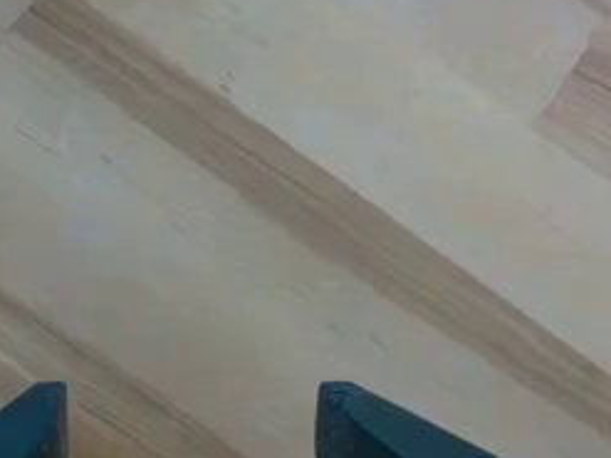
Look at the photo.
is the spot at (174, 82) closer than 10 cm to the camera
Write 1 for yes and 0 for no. 0
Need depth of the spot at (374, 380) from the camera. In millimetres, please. 211 mm
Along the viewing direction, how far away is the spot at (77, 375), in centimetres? 19.3 cm
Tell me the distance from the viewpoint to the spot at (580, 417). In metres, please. 0.223 m
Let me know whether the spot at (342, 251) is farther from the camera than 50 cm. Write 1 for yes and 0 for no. 0
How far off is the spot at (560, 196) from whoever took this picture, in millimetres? 236 mm
